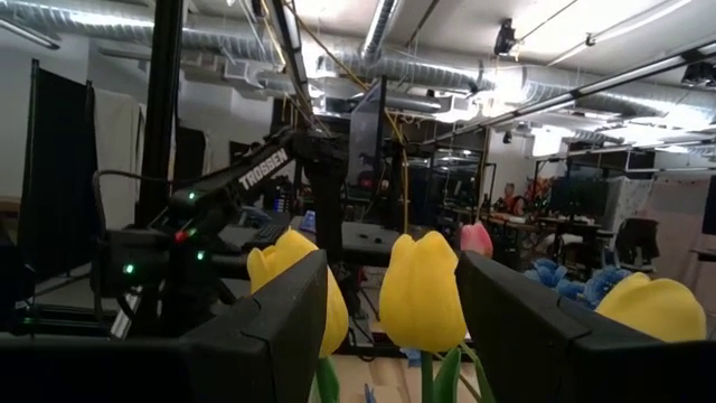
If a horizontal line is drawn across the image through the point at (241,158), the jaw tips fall below it.
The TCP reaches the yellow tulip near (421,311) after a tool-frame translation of 1.2 cm right, 3.0 cm down and 1.7 cm forward.
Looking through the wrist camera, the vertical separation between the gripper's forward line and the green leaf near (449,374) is 6.8 cm down.
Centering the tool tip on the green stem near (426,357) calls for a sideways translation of 1.5 cm right.
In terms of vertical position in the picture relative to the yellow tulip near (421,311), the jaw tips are further up.
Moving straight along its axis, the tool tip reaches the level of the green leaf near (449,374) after 2.4 cm.
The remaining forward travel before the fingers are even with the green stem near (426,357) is 1.7 cm.
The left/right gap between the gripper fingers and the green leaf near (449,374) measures 2.7 cm right.
